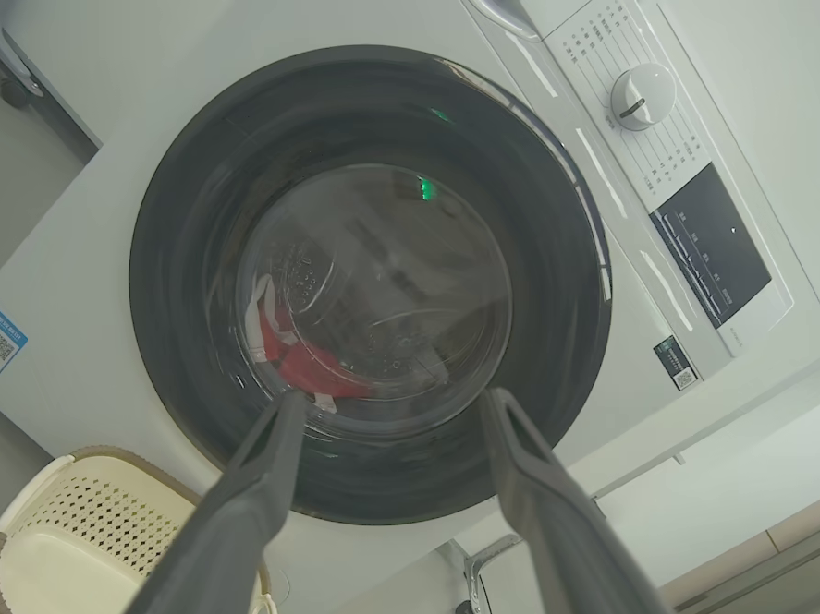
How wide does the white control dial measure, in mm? 52
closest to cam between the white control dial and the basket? white control dial
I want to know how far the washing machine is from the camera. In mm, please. 387
